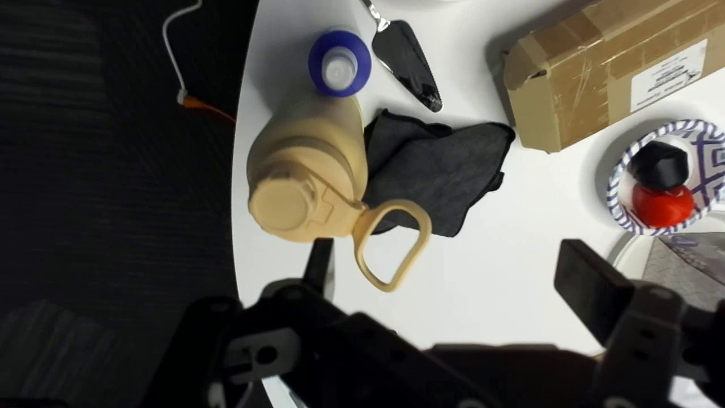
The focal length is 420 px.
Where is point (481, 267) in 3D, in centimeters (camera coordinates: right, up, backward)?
(15.8, -8.5, -56.8)

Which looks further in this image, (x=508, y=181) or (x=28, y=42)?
(x=28, y=42)

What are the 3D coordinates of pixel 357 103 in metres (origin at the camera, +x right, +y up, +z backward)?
(-0.009, 0.109, -0.444)

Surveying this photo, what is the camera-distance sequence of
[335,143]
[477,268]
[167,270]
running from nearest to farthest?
[335,143] < [477,268] < [167,270]

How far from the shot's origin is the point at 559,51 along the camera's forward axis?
1.232 ft

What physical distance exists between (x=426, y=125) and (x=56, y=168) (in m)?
1.27

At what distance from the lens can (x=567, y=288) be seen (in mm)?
151

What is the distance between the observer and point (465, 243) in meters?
0.55

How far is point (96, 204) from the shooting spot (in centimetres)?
130.6

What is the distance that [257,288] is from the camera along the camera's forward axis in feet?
1.86

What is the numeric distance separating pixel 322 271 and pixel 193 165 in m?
1.25

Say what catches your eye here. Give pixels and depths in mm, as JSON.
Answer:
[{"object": "dark cloth", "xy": [439, 170], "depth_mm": 466}, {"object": "metal server", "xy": [408, 63], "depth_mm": 443}]

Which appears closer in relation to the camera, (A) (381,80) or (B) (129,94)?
(A) (381,80)

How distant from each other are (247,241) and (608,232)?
476 millimetres

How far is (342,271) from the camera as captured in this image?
561 mm

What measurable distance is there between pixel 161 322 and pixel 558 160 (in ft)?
4.88

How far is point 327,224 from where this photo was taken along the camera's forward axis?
10.65 inches

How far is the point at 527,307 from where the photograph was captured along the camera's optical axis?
1.971ft
